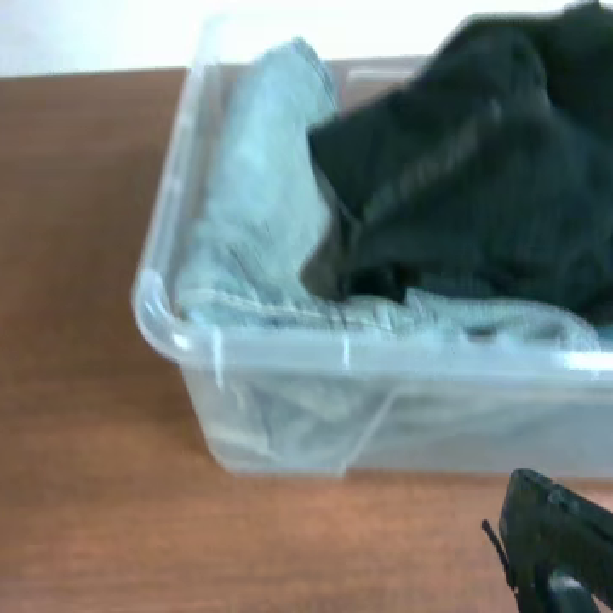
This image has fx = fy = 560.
Would you say the container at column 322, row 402 is left or right of the gripper?
A: left
B: right
-> B: right
What's the tool-frame vertical offset between the gripper's line and the black garment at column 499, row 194?
-> Up: 16mm.
Left/right offset of the black garment with respect to the end effector?
A: right: 104mm
B: left: 104mm
-> A: right: 104mm
Teleop check — nudging the hand 43mm forward, would it still be short of the container?
A: Yes
B: No
-> A: Yes
